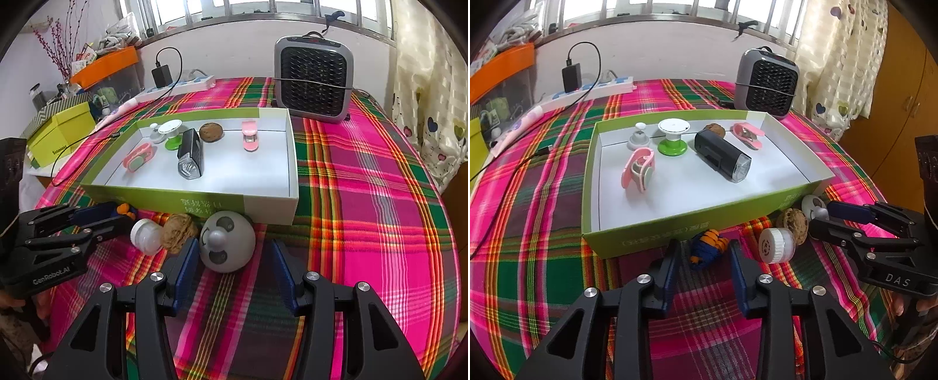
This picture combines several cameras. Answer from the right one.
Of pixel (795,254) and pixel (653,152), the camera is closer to pixel (795,254).
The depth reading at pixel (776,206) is 0.149 m.
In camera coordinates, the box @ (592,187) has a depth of 0.127 m.
